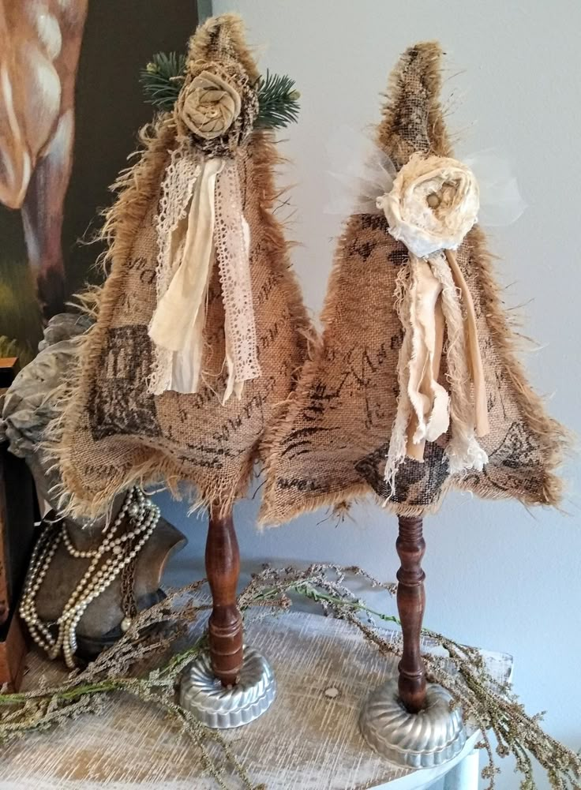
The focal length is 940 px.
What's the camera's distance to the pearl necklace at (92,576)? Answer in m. 0.852
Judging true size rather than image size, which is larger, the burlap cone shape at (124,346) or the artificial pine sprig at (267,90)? burlap cone shape
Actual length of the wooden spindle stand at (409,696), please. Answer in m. 0.205
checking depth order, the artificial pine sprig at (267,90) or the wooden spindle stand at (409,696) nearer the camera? artificial pine sprig
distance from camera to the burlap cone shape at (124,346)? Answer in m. 0.693
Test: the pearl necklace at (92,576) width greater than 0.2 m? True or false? false
